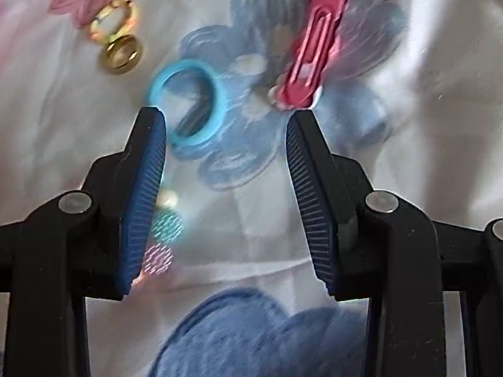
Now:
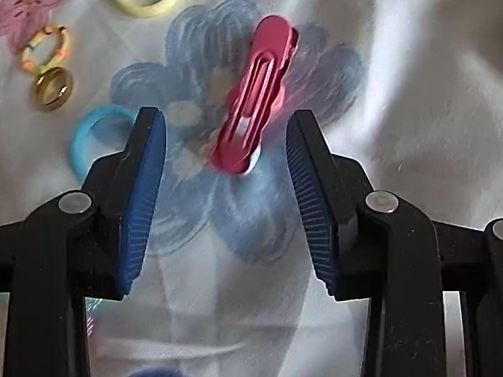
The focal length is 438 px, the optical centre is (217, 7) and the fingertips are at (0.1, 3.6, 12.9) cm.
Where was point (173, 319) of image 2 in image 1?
[249, 242]
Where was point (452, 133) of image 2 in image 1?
[483, 65]
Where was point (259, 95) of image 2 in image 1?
[319, 43]
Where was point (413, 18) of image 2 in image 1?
out of view
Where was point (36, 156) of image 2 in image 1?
[109, 115]
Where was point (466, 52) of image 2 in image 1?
[490, 2]
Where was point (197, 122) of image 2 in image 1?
[264, 71]
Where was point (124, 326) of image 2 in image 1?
[203, 252]
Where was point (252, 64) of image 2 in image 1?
[312, 18]
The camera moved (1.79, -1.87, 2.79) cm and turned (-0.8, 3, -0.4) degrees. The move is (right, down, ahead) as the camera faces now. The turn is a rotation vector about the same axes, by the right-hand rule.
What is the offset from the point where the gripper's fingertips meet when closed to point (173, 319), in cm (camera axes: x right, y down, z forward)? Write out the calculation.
Same point in image 1: (249, 242)
Lens distortion: too large to triangulate
Depth by eye ≈ 11.7 cm
Right of the camera ≈ -1.5 cm
Down from the camera ≈ 10.3 cm
From the fingertips = (right, down, depth) − fingertips = (-1.5, 10.3, 11.7) − (0.1, 3.6, 12.9) = (-1.6, 6.7, -1.2) cm
Between the fingers? no
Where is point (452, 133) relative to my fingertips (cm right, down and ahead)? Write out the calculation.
Same point in image 1: (483, 65)
Lens distortion: too large to triangulate
Depth by eye ≈ 11.9 cm
Right of the camera ≈ 7.4 cm
Down from the camera ≈ 3.9 cm
From the fingertips = (right, down, depth) − fingertips = (7.4, 3.9, 11.9) − (0.1, 3.6, 12.9) = (7.3, 0.3, -1.0) cm
Between the fingers? no
